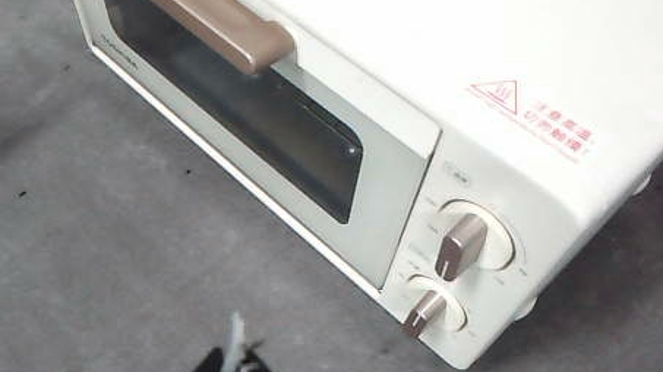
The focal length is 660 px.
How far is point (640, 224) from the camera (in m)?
0.464
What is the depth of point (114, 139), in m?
0.508
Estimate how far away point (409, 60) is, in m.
0.265
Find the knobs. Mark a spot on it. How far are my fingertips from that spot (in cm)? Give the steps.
Where the fingertips would meet: pixel (233, 363), depth ≈ 13.4 cm
Knobs: pixel (467, 243), depth ≈ 27.4 cm
Ahead = object depth − fingertip depth = 27.4 − 13.4 = 14.0 cm
Right of the fingertips ≈ 9.7 cm
Down from the fingertips ≈ -2.3 cm
Straight-line distance = √(ahead² + right² + down²) = √(14.0² + 9.7² + (-2.3)²) = 17.2 cm
